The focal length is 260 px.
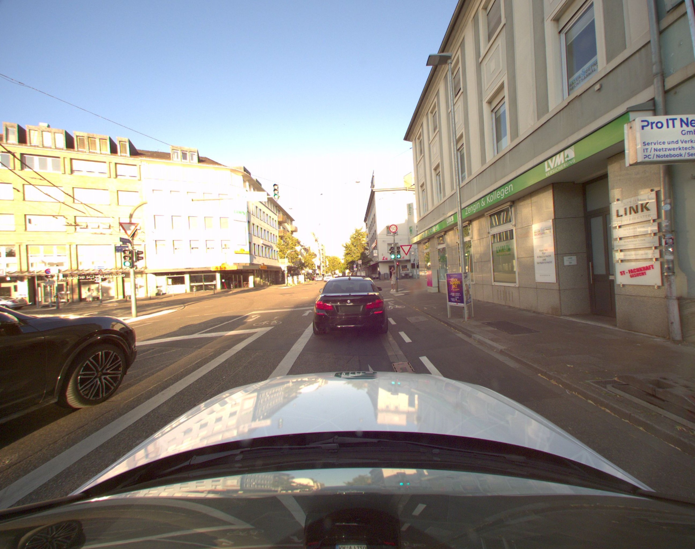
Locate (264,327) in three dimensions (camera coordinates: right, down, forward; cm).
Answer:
(-262, 160, 773)

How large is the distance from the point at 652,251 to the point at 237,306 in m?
15.0

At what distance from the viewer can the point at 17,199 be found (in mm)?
26877

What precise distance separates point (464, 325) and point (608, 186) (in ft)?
12.6

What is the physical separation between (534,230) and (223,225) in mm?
39689

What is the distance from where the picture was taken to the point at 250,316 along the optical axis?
393 inches

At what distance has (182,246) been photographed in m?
32.7

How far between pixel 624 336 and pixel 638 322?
46 centimetres

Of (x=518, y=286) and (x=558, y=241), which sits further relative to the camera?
(x=518, y=286)

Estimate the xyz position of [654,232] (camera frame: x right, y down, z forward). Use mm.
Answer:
(4991, -664, 4291)

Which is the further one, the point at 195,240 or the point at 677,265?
the point at 195,240

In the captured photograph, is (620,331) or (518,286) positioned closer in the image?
(620,331)

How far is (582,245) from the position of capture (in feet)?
21.0

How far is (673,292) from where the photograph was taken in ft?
13.5

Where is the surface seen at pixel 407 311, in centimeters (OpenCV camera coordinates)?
(203, 139, 951)

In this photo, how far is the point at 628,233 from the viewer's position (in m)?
4.68

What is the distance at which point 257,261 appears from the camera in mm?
40602

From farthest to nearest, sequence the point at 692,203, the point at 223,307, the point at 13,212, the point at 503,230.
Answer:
the point at 13,212
the point at 223,307
the point at 503,230
the point at 692,203

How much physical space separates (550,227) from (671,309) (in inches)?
116

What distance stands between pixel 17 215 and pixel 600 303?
1803 inches

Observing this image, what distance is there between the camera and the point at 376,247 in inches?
2024

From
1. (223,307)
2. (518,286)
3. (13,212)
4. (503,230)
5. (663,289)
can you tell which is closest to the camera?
(663,289)

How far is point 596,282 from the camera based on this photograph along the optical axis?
243 inches
